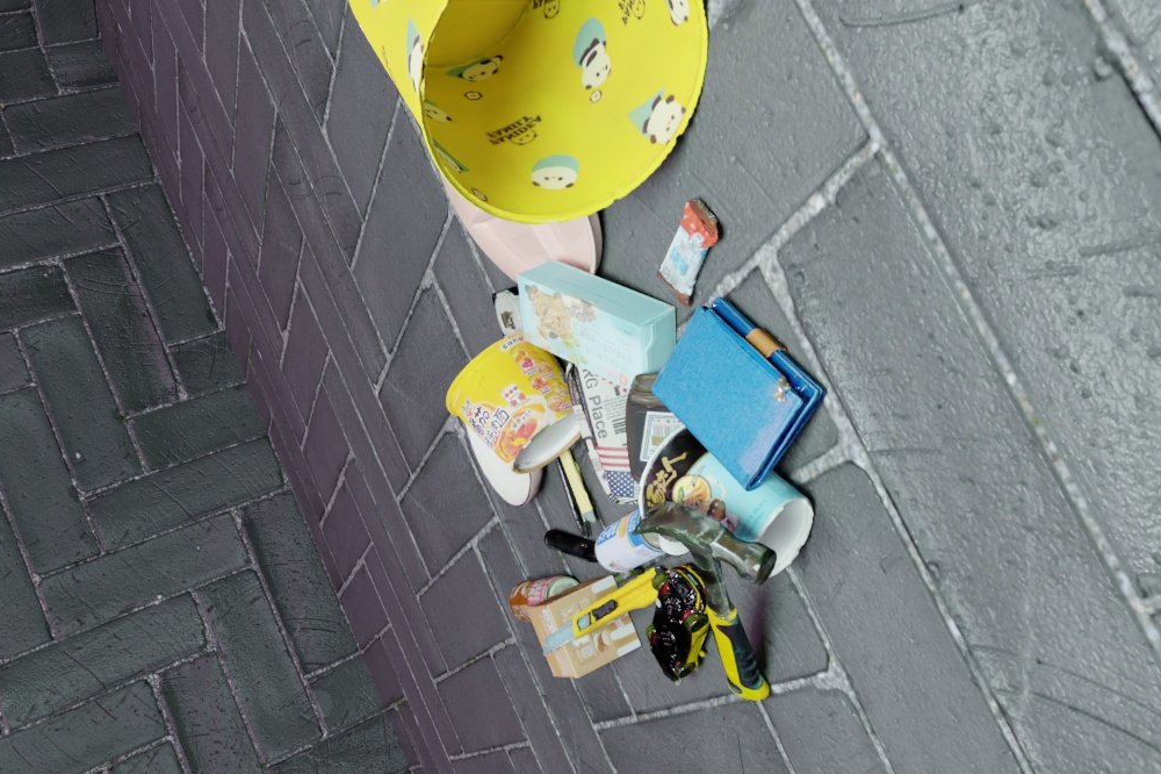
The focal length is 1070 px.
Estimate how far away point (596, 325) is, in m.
0.993
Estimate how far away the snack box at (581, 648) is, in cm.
128.9
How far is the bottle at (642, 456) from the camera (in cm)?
99.6
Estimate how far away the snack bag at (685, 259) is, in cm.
89.8
